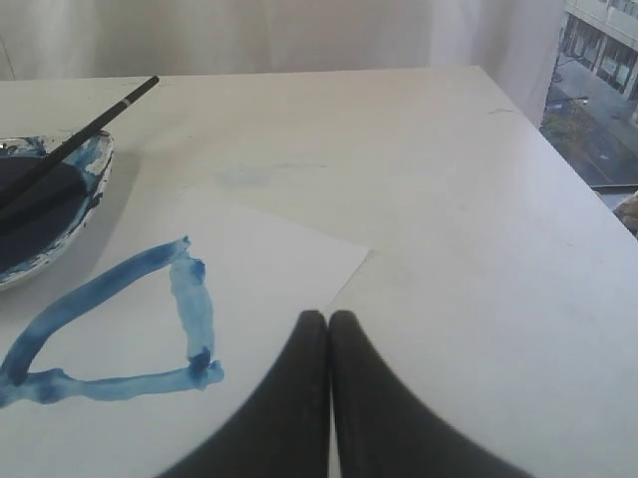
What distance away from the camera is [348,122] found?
1.849 ft

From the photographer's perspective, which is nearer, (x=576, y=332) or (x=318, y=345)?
(x=318, y=345)

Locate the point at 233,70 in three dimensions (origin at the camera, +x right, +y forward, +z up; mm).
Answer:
(-134, 789, 238)

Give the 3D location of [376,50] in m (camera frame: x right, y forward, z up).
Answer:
(0.091, 0.763, 0.260)

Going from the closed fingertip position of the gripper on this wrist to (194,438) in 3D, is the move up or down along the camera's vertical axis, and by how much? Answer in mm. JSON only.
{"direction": "down", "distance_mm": 80}

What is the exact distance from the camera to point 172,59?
774mm

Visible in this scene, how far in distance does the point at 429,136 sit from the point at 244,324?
31.1cm

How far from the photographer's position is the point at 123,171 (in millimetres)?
483

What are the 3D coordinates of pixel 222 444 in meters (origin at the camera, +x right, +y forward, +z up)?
(-0.013, 0.068, -0.031)

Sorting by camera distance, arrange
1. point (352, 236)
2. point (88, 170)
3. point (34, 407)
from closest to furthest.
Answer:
point (34, 407) → point (352, 236) → point (88, 170)

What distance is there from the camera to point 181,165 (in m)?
0.490

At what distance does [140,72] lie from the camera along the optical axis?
0.785 m

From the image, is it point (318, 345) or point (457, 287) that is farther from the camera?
point (457, 287)

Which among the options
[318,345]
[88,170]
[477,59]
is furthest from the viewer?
[477,59]

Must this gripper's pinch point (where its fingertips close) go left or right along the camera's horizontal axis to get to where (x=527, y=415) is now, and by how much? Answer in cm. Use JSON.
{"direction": "right", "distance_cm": 10.9}

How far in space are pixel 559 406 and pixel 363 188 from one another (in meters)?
0.240

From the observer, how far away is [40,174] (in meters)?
0.453

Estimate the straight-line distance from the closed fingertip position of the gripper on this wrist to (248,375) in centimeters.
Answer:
18.0

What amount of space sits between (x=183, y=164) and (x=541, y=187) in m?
0.338

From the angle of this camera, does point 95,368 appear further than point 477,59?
No

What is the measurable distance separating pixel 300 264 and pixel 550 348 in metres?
0.172

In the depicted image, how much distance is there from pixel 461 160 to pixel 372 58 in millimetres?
350

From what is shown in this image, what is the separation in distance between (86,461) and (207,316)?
105mm

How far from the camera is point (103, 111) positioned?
23.84 inches

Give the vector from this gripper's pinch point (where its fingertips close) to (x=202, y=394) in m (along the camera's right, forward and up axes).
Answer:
(-0.066, 0.156, -0.065)

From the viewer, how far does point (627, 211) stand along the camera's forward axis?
3.843 feet

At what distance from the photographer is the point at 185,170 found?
1.583 feet
